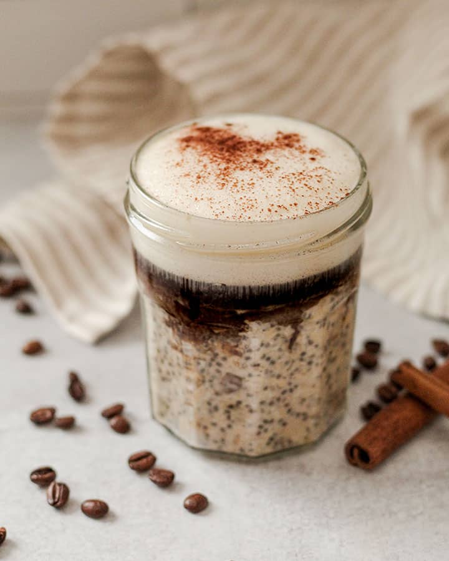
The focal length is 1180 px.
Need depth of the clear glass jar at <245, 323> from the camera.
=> 40 centimetres.
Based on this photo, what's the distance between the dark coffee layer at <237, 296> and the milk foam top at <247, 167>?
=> 4 centimetres.
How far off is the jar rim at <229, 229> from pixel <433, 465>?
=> 13 centimetres.
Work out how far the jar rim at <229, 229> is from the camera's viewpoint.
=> 38 centimetres.
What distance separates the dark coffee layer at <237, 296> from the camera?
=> 39 centimetres.
